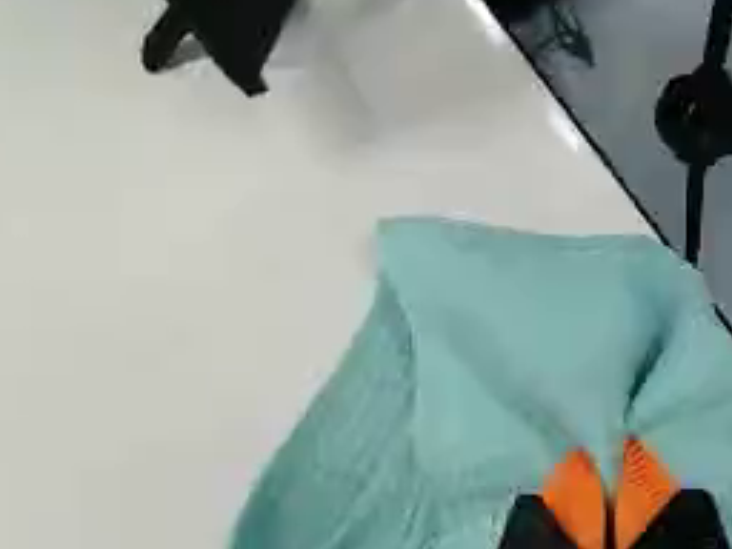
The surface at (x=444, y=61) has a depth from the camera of 34.4 cm.
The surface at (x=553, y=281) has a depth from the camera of 23.6 cm.
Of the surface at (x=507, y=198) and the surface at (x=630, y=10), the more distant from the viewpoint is the surface at (x=630, y=10).
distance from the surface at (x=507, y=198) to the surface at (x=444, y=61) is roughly 8.1 cm
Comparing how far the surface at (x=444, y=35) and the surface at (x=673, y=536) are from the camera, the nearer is the surface at (x=673, y=536).
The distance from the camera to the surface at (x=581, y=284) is 23.0 cm.
